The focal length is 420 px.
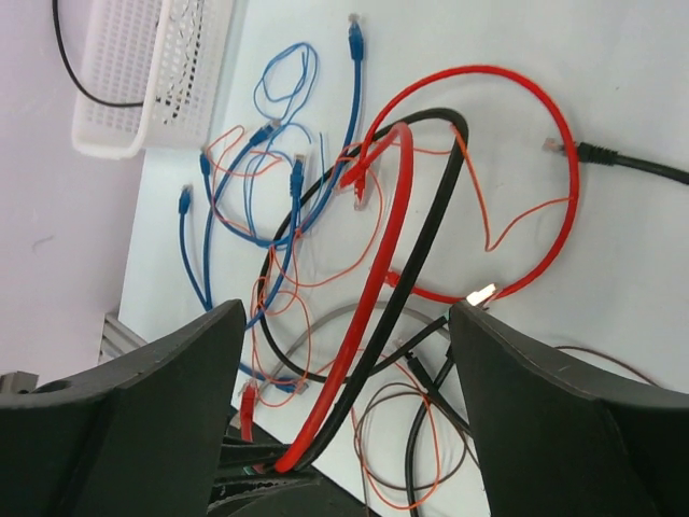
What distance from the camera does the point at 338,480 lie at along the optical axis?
38.3 cm

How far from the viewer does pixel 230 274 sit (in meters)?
0.518

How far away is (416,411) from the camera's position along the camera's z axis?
33.7 cm

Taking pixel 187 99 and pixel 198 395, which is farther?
pixel 187 99

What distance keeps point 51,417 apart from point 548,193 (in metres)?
0.298

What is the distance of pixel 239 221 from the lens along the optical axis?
51.4 cm

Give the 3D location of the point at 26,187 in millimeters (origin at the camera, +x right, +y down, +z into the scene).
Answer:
(-497, -113, 640)

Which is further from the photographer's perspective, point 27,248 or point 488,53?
point 27,248

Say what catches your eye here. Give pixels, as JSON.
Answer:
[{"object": "arch", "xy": [382, 269]}]

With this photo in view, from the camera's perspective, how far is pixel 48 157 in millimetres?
653

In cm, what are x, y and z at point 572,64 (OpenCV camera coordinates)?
(15.1, -13.3, 28.2)

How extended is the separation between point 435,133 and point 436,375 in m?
0.196

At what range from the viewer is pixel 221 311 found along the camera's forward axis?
127 mm

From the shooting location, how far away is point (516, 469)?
0.090 meters

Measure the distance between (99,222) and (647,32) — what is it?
2.545 feet

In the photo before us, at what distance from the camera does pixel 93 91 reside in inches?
25.22

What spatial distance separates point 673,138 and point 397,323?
0.224 m
